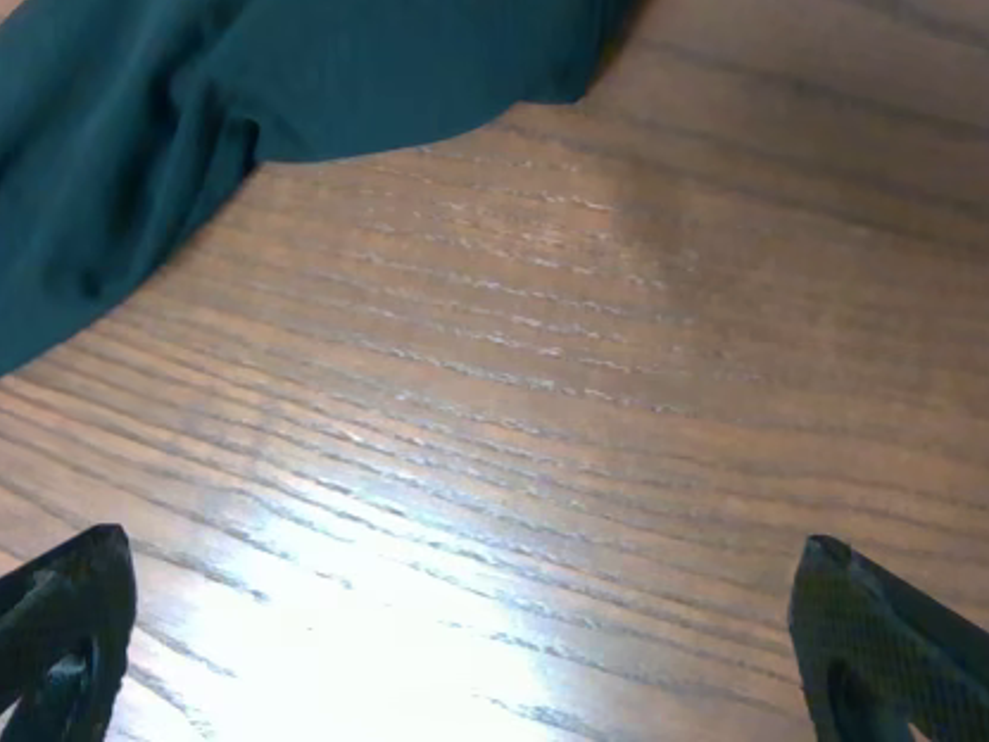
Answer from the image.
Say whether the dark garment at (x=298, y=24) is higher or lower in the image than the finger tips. Higher
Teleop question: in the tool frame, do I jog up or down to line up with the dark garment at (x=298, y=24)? Up
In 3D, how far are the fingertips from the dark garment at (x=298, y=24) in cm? About 17 cm
